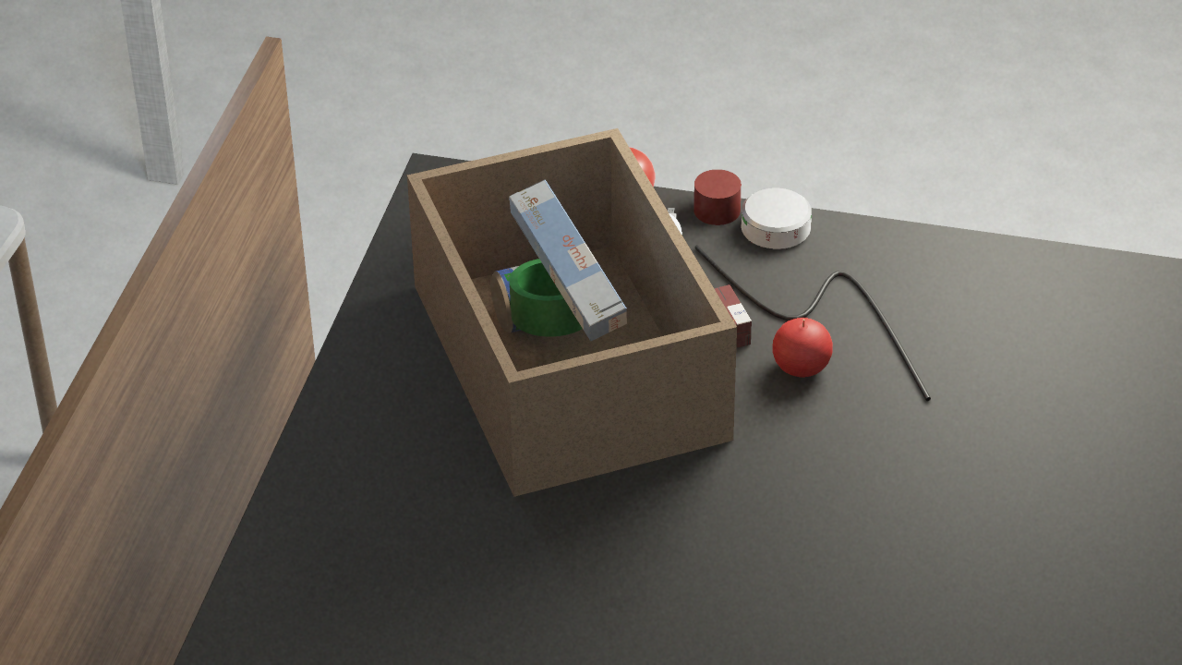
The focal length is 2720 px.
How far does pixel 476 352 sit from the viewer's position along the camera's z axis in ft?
9.889

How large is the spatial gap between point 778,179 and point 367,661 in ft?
6.157

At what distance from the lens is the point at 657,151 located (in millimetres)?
4575

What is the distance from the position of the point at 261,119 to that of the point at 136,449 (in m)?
0.496

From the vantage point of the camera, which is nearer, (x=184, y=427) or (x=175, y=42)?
(x=184, y=427)

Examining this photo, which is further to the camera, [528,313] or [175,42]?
[175,42]

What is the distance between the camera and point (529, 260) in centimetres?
328.7

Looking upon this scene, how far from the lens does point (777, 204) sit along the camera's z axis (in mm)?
3323

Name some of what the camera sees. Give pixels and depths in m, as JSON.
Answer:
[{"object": "can", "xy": [776, 218], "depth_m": 3.303}, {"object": "cylinder", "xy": [717, 197], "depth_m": 3.324}]

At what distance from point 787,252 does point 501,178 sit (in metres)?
0.372

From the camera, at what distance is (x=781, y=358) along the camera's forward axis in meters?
3.110

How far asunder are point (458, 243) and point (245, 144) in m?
0.310

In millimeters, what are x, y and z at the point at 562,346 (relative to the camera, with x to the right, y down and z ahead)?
(-33, 17, 3180)

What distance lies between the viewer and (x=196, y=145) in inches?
181.25

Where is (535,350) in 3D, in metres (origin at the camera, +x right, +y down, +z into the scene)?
(-0.065, 0.021, 3.176)

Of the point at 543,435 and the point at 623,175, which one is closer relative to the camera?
the point at 543,435

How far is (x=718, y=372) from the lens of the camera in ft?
9.793

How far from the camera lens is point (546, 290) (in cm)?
314.5
